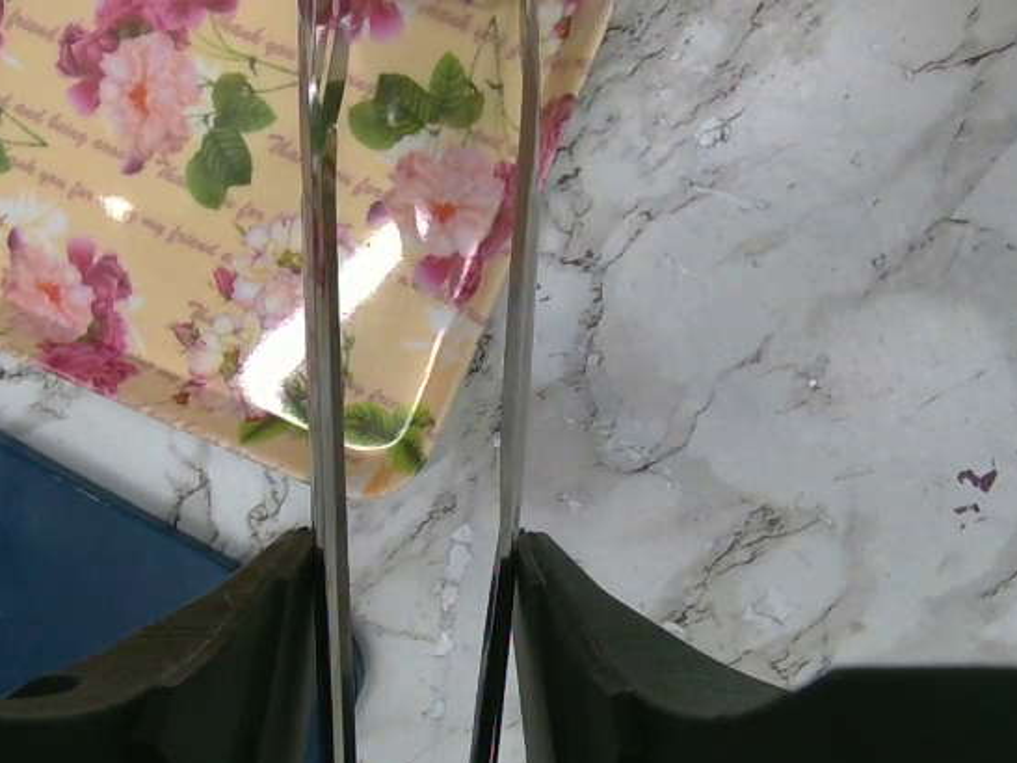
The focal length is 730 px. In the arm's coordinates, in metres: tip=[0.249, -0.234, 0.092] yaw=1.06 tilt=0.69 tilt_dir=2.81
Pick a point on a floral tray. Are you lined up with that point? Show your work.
Floral tray: at (75, 168)
Going straight down, the gripper lands at: (465, 468)
Error right in the image ≈ -0.116 m
Error up in the image ≈ 0.090 m
Image right, in the arm's axes = (cos(yaw), sin(yaw)) = (cos(1.06), sin(1.06)) = (0.489, 0.872)
Image up, in the arm's axes = (-sin(yaw), cos(yaw)) = (-0.872, 0.489)
Move = error right × image right + error up × image up = -0.116 × (0.489, 0.872) + 0.090 × (-0.872, 0.489) = (-0.135, -0.057) m
Target = tip + move = (0.249, -0.234) + (-0.135, -0.057) = (0.114, -0.291) m
Length of the move = √((-0.135)² + (-0.057)²) = 0.147 m
Lined up (within 0.02 m)? 0.147 ≥ 0.02, so no
